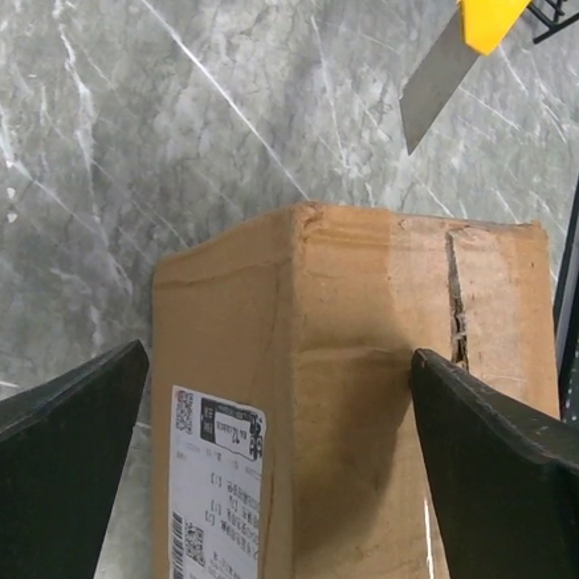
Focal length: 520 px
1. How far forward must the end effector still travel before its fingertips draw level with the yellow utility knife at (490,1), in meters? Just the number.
0.055
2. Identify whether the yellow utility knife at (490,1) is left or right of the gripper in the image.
right
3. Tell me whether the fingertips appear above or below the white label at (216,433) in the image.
above
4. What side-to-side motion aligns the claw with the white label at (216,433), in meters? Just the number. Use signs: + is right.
-0.021
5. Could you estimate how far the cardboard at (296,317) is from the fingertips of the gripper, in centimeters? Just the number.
1.8
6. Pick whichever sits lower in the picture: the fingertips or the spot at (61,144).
the fingertips
